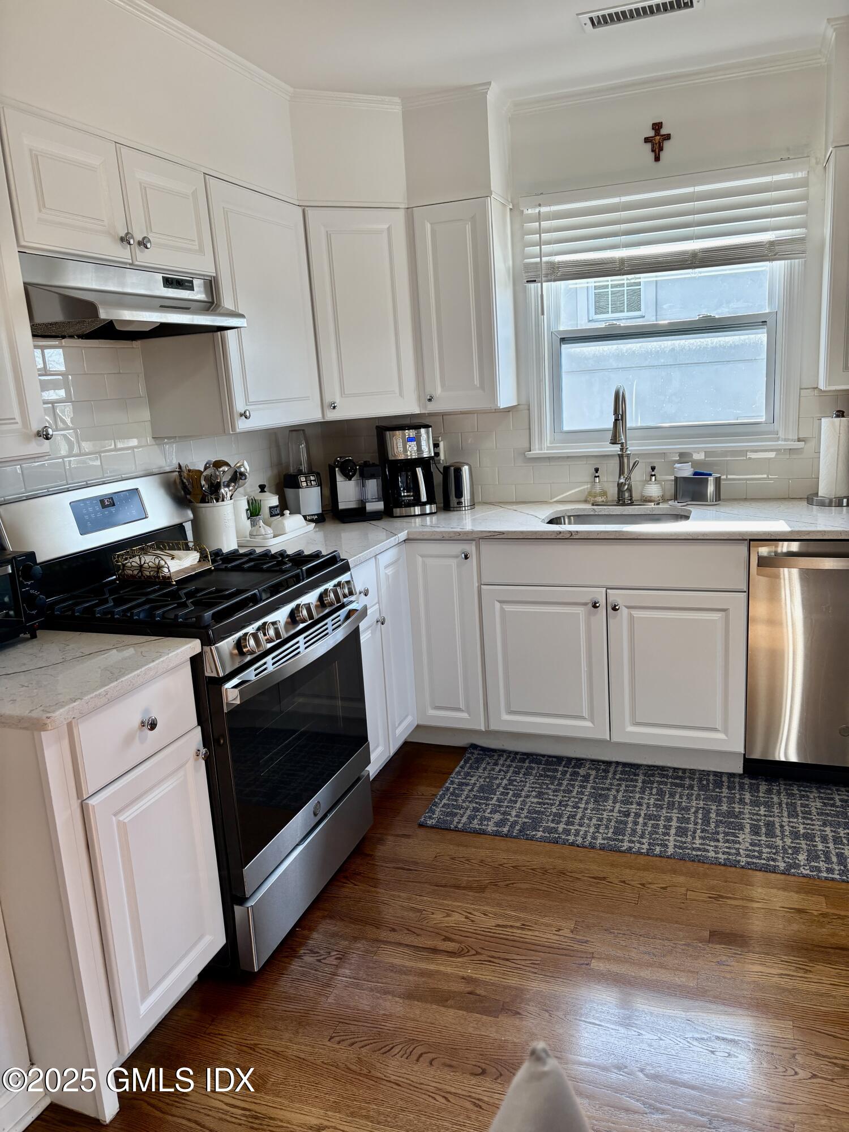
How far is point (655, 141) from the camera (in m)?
3.163
